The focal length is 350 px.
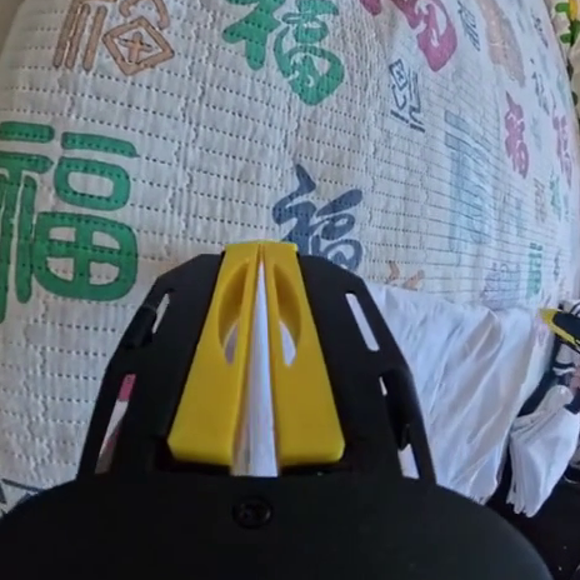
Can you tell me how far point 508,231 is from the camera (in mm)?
436

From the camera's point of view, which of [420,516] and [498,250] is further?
[498,250]

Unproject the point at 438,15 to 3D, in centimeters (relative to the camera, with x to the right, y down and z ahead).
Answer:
(17.5, -29.7, 29.6)

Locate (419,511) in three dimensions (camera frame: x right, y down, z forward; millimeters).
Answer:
(22, 38, 52)

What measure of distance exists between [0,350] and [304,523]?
172 mm

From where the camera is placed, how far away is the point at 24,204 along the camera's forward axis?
0.458 feet

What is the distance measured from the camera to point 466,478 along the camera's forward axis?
46.8cm

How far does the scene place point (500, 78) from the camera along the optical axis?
16.29 inches

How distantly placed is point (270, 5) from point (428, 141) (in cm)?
19.0

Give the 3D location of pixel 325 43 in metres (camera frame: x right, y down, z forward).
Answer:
(0.030, -0.183, 0.221)

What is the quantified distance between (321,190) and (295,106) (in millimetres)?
61

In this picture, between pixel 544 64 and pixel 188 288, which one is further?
pixel 544 64

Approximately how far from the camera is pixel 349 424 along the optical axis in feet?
0.232

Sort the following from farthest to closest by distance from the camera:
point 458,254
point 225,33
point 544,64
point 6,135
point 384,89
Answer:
point 544,64 → point 458,254 → point 384,89 → point 225,33 → point 6,135

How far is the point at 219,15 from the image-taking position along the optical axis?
175 mm

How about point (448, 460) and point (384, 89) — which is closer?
point (384, 89)

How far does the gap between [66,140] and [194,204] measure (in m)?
0.078

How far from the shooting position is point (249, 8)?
18.3 centimetres

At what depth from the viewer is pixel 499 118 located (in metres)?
0.405

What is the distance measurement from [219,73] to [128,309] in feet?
0.482

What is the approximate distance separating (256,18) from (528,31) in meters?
0.754

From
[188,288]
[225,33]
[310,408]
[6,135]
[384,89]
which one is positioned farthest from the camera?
[384,89]

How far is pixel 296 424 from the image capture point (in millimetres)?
71
